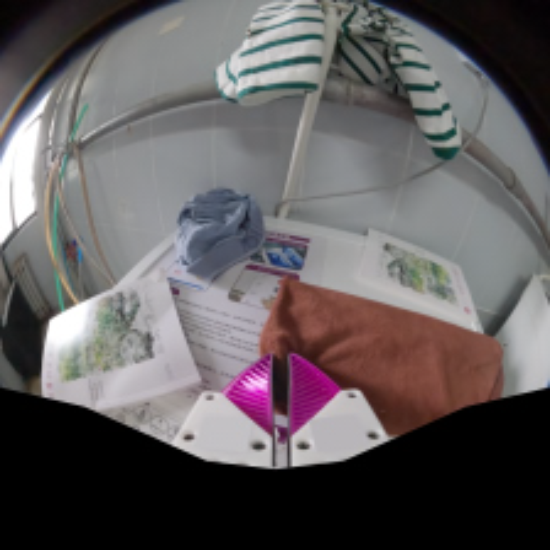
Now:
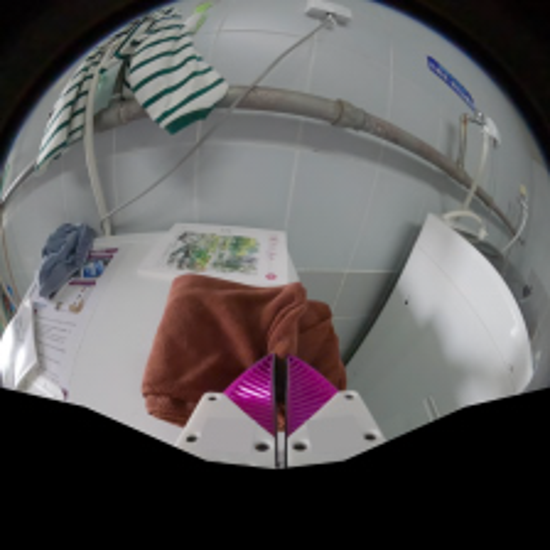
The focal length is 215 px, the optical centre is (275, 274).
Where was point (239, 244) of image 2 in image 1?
[436, 271]
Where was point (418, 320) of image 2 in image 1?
[508, 362]
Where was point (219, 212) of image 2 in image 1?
[410, 230]
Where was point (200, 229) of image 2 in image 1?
[398, 244]
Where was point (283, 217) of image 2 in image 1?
[454, 250]
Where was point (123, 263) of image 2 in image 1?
[330, 261]
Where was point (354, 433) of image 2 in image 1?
on the gripper
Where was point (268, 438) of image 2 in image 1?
on the gripper
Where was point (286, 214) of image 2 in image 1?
[457, 248]
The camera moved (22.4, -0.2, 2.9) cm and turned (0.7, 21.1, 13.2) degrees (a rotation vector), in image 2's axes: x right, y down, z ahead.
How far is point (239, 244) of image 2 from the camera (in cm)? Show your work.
Match in image 1: (436, 271)
Lens distortion: too large to triangulate
Depth by eye ≈ 37.5 cm
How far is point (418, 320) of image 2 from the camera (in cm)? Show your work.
Match in image 1: (508, 362)
Lens distortion: too large to triangulate
Depth by eye ≈ 43.5 cm
